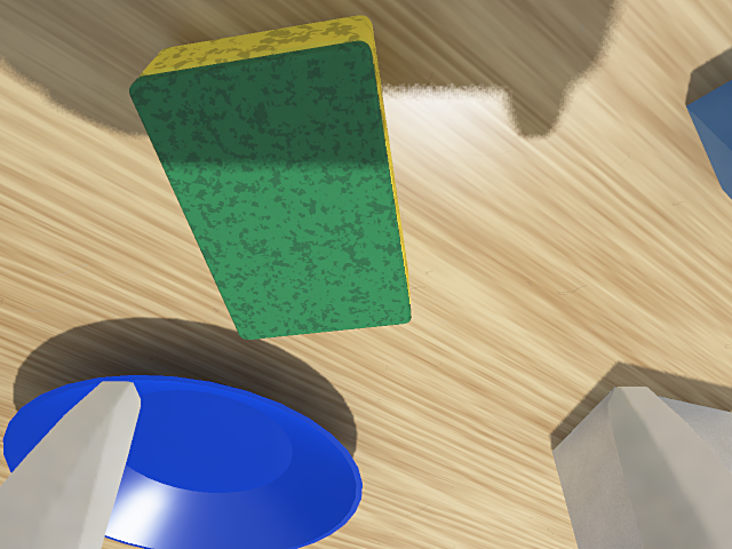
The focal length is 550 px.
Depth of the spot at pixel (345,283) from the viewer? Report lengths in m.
0.171 m
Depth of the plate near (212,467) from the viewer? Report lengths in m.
0.288 m
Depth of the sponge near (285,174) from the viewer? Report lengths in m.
0.146 m
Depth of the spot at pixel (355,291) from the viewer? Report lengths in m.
0.173 m
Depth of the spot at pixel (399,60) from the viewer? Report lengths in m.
0.153 m
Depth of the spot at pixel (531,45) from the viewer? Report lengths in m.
0.150 m
